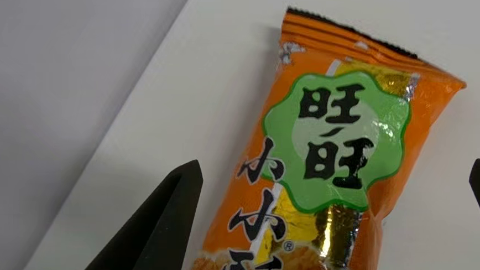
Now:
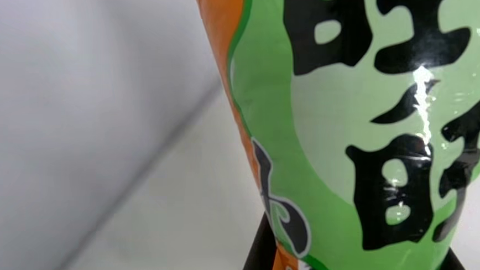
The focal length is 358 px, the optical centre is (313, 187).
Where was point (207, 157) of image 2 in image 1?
[113, 183]
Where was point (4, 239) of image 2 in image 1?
out of view
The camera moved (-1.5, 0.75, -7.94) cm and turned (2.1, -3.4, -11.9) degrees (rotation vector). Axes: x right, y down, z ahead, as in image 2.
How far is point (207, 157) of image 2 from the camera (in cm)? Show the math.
In image 1: (113, 183)
Lens distortion: small
Corrected for the turn = (113, 183) rotated by (-2.1, 3.4, 11.9) degrees = (144, 158)
Disparity in x = 144 - 207 = -63 px
Pixels from centre = 144 - 313 = -169 px
Depth = (focal length * move right - pixels from centre * move ahead) / disparity = (358 * (-1.5) - (-169) * (-7.94)) / (-63) = (-537 - 1341.86) / (-63) = -1878.86 / (-63) = 29.8 cm
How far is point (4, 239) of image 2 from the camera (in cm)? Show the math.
In image 1: out of view, so can't triangulate
Estimated depth ~ 21.8 cm
